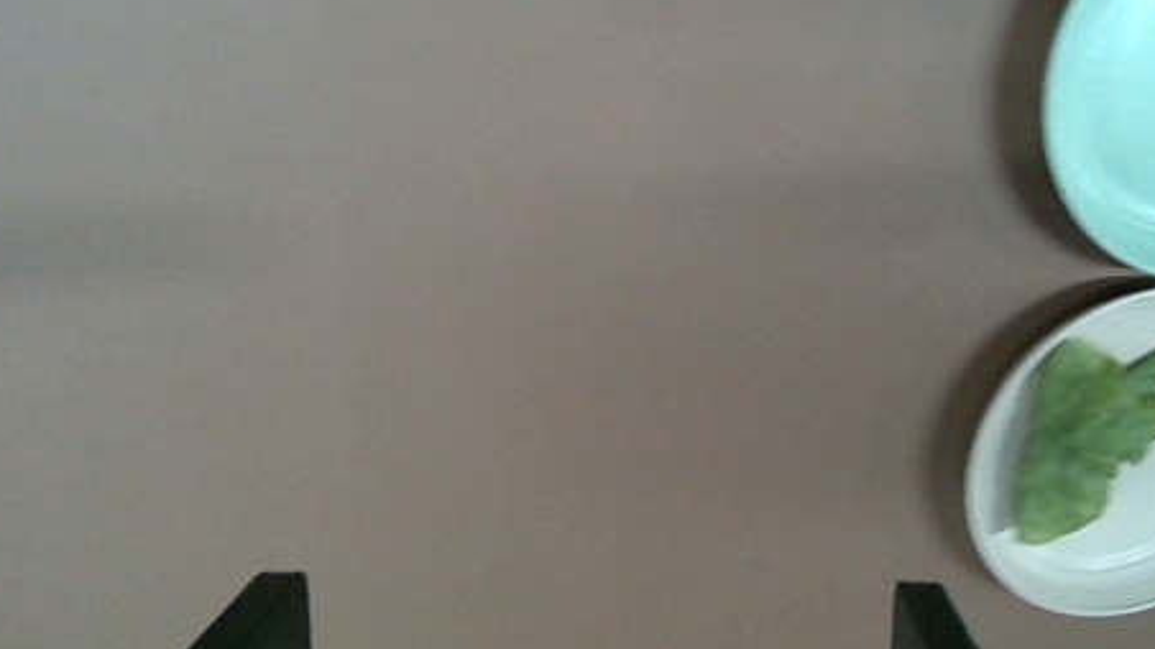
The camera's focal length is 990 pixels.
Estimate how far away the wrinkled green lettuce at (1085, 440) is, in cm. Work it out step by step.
Physical size ≈ 5.9 cm
Edges: (1028, 428), (1146, 453)
Apparent size = √((1146 - 1028)² + (453 - 428)²) = 121 px
Distance from the camera = focal length · physical size / apparent size = 990 · 5.9 / 121 = 48.3 cm
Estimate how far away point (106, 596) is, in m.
0.487
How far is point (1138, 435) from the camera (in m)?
0.498
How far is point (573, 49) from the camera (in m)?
0.430
